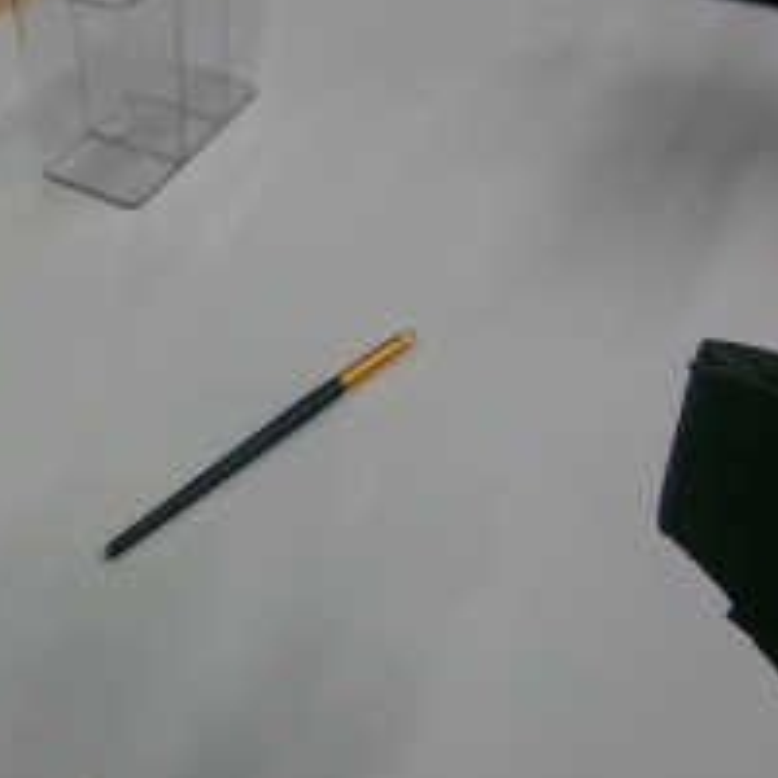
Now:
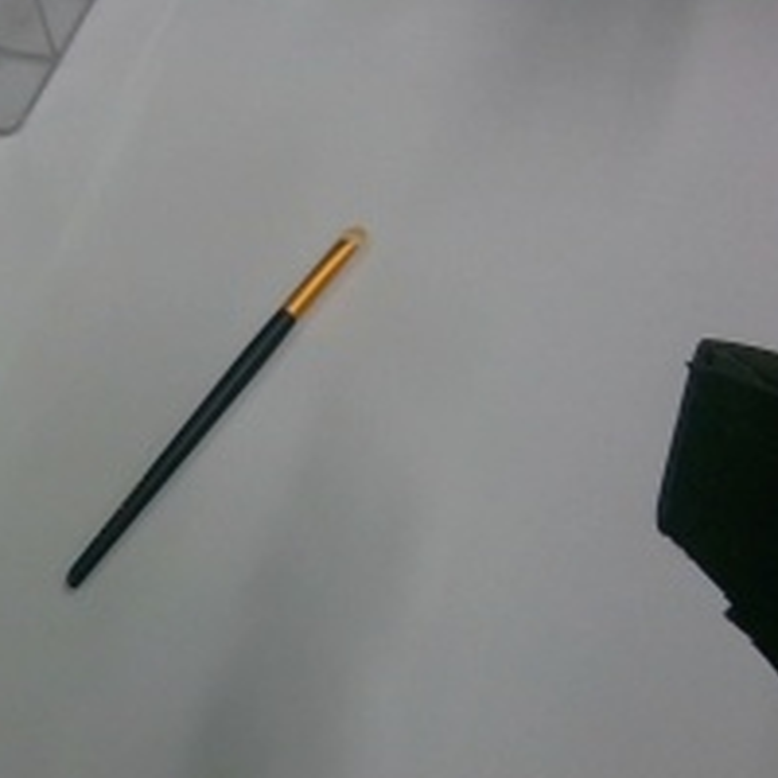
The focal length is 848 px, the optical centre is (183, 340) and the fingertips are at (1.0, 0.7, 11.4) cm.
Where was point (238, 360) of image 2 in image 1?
[291, 408]
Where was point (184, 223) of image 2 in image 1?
[264, 302]
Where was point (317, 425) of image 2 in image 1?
[351, 472]
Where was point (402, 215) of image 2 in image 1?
[453, 328]
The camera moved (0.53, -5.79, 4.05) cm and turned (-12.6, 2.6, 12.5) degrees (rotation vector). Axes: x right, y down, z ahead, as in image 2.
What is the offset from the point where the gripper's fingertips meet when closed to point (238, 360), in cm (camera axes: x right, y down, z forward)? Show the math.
In image 1: (291, 408)
Lens distortion: small
Without the rotation = (291, 408) rotated by (12.6, -2.6, -12.5) degrees = (245, 201)
Disparity in y = 201 - 360 = -159 px
Pixels from centre = 201 - 340 = -139 px
Depth = (focal length * move down - pixels from centre * move ahead) / disparity = (848 * (-5.79) - (-139) * 4.05) / (-159) = (-4909.92 - (-562.95)) / (-159) = -4346.97 / (-159) = 27.3 cm
Right of the camera = (x - centre x) * depth / focal length = (238 - 183) * 27.3 / 848 = 1.8 cm
Down from the camera = (y - centre y) * depth / focal length = (360 - 340) * 27.3 / 848 = 0.6 cm
From the fingertips = (right, down, depth) - fingertips = (1.8, 0.6, 27.3) - (1.0, 0.7, 11.4) = (0.8, -0.1, 15.9) cm
Between the fingers? no
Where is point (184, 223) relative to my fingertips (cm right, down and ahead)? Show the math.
In image 1: (264, 302)
Lens distortion: small
Without the rotation = (264, 302) rotated by (12.6, -2.6, -12.5) degrees = (196, 99)
Disparity in y = 99 - 223 = -124 px
Pixels from centre = 99 - 340 = -241 px
Depth = (focal length * move down - pixels from centre * move ahead) / disparity = (848 * (-5.79) - (-241) * 4.05) / (-124) = (-4909.92 - (-976.05)) / (-124) = -3933.87 / (-124) = 31.7 cm
Right of the camera = (x - centre x) * depth / focal length = (184 - 183) * 31.7 / 848 = 0.0 cm
Down from the camera = (y - centre y) * depth / focal length = (223 - 340) * 31.7 / 848 = -4.4 cm
From the fingertips = (right, down, depth) - fingertips = (0.0, -4.4, 31.7) - (1.0, 0.7, 11.4) = (-1.0, -5.1, 20.3) cm
Between the fingers? no
